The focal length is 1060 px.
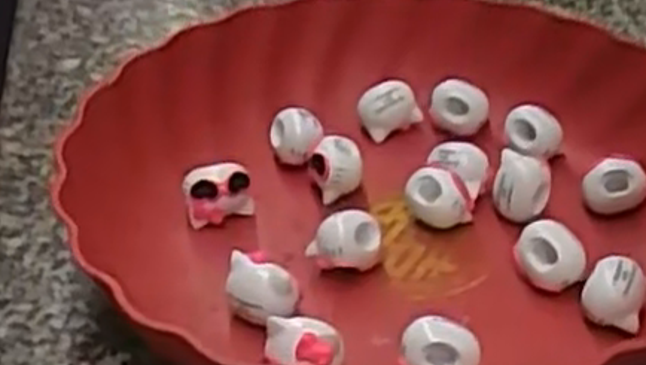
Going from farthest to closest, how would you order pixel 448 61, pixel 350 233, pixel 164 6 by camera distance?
pixel 164 6, pixel 448 61, pixel 350 233

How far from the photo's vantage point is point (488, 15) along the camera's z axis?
0.47m

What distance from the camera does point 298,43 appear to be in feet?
1.55

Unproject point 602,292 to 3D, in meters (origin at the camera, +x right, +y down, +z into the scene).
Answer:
(0.096, 0.038, 0.357)

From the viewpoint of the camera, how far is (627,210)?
1.360 feet

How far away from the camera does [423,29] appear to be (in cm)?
47.8

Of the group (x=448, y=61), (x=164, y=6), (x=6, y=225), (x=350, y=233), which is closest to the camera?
(x=350, y=233)

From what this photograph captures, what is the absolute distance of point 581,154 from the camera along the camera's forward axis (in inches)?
17.78

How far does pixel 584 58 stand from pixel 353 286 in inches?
5.93

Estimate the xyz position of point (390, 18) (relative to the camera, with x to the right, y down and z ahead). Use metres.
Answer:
(0.031, -0.074, 0.478)

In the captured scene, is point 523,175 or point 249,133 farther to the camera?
point 249,133

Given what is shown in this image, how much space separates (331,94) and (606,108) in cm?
12.1

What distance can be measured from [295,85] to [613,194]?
14.8 cm

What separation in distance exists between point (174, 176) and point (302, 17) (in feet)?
0.34

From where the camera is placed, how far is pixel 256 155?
17.62 inches

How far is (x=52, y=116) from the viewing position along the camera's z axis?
0.50 metres

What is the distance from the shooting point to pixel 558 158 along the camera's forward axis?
0.45 metres

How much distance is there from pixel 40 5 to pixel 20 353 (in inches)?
11.22

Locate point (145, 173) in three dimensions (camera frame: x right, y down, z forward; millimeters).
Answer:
(-68, -4, 417)

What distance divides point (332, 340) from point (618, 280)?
99 mm

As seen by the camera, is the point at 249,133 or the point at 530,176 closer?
the point at 530,176

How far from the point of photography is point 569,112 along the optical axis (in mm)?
452
